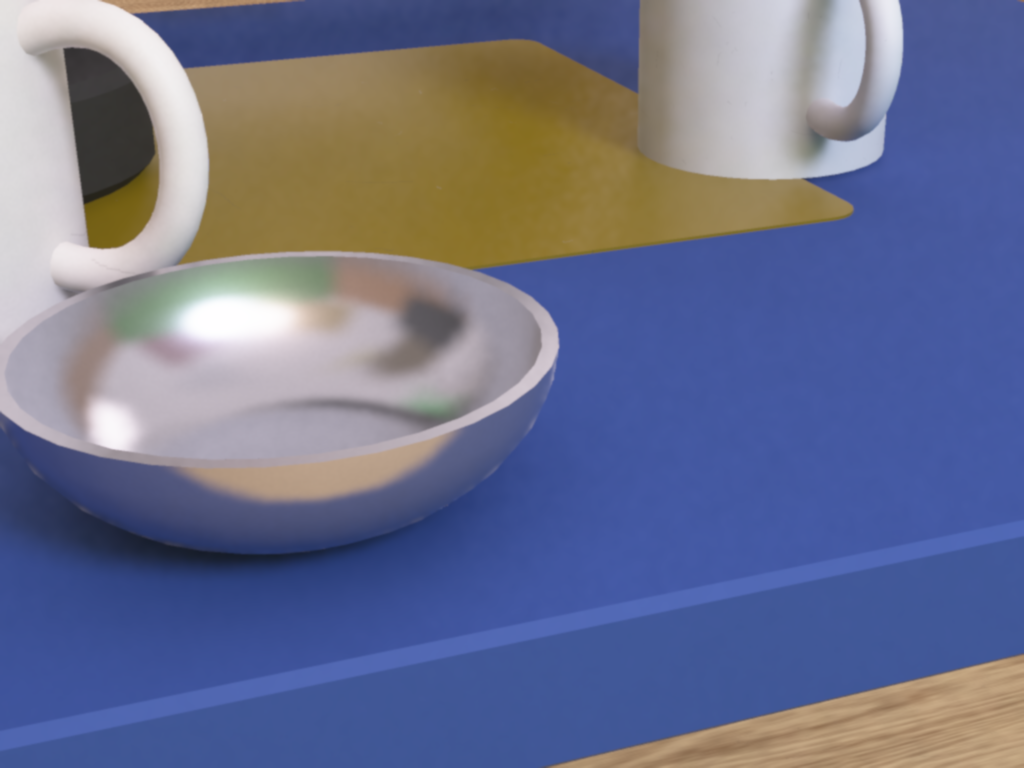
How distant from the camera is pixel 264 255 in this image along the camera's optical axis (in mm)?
327

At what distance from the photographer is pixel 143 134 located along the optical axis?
479mm

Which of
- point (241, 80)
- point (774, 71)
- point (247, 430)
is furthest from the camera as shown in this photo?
point (241, 80)

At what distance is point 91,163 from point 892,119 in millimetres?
266

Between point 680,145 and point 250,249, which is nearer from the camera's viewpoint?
point 250,249

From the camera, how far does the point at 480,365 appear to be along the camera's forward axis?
30.9cm

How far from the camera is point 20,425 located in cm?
25.2

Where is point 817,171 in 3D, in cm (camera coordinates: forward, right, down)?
(47.4, 9.2, -6.4)

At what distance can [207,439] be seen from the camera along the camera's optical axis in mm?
306

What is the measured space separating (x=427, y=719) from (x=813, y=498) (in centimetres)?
8.5

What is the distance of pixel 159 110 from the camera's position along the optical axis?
12.44 inches

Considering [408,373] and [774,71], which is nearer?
[408,373]

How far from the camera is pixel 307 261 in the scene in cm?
32.6

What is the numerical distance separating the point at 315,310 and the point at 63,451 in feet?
0.298

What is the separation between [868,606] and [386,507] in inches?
3.40

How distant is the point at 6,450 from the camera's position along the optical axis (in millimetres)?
312

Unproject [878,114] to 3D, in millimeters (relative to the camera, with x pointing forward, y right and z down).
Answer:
(436, 101, -74)
